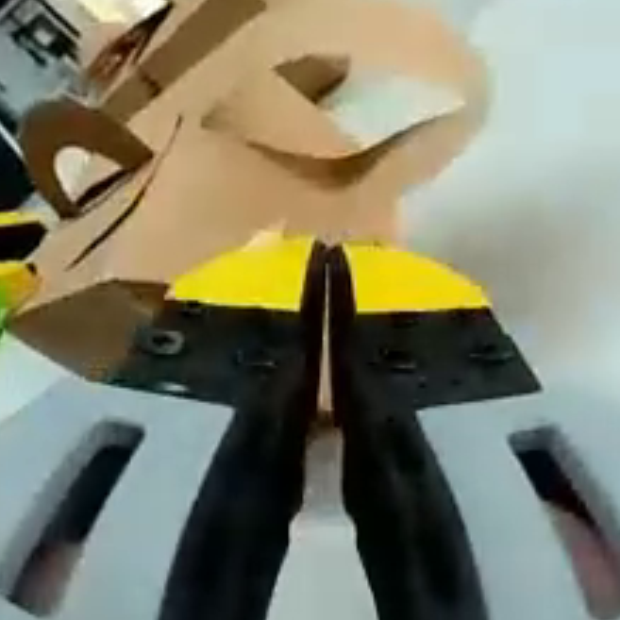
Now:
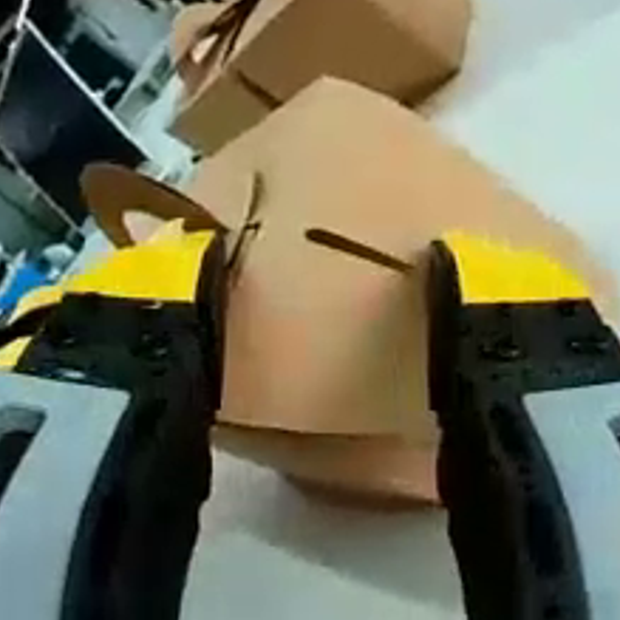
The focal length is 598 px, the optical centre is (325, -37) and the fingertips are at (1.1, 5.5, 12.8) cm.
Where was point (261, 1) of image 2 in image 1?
[170, 13]
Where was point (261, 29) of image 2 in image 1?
[171, 33]
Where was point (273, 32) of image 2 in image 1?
[180, 35]
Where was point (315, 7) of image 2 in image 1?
[218, 13]
